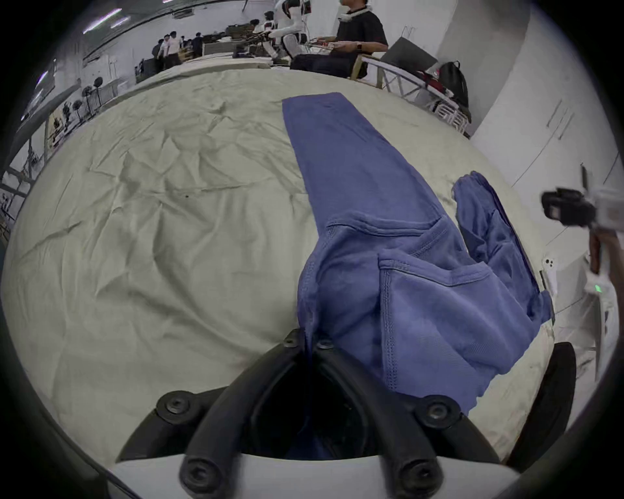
Check: pixel (211, 137) nearer than 300 mm to camera? True or false?
Answer:
True
What's the depth to pixel (288, 135) in mm?
Answer:
I'd say 192 mm.
Is distance camera to pixel (334, 169) smaller than 100 mm? True or false?
Answer:
False
